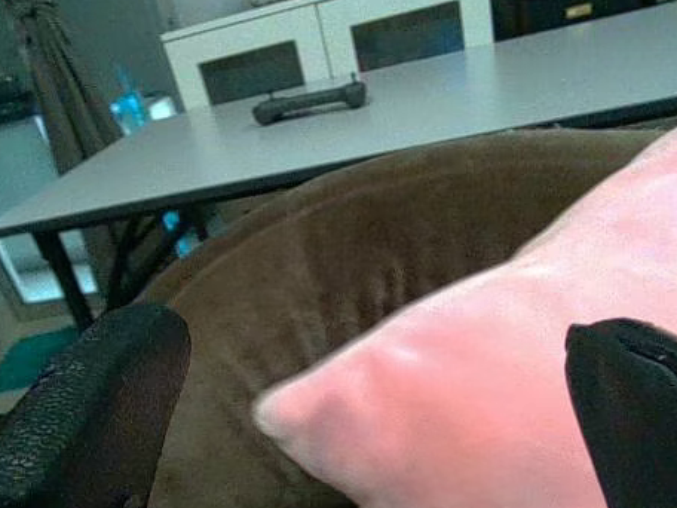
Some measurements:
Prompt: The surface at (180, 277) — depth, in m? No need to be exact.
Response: 0.66

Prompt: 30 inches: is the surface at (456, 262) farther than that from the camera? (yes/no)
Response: no

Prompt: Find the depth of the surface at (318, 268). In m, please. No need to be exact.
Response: 0.65

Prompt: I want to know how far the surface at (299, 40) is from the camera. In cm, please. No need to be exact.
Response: 135

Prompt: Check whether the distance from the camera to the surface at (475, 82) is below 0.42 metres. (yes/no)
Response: no

